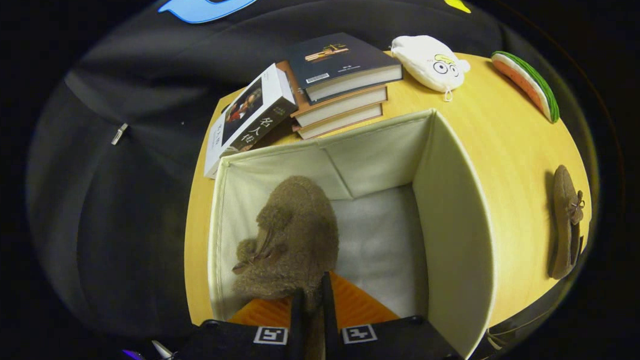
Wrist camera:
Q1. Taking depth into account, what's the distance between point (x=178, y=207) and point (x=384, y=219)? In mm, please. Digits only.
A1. 889

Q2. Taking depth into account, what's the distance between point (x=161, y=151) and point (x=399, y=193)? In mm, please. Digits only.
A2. 971

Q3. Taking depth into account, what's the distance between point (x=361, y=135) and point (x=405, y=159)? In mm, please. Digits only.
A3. 68

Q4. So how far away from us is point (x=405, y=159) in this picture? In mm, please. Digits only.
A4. 193

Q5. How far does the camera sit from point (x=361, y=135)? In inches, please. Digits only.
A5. 6.2

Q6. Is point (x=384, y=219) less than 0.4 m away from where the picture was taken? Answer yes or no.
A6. yes

